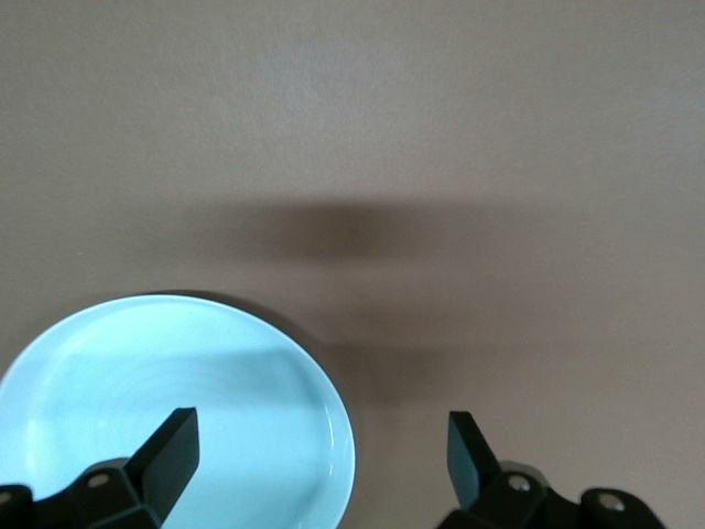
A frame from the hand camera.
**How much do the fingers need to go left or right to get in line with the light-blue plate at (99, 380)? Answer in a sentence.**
The lateral move that lines the hand up with the light-blue plate at (99, 380) is 12 centimeters to the left.

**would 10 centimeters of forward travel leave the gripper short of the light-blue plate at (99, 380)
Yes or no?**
No.

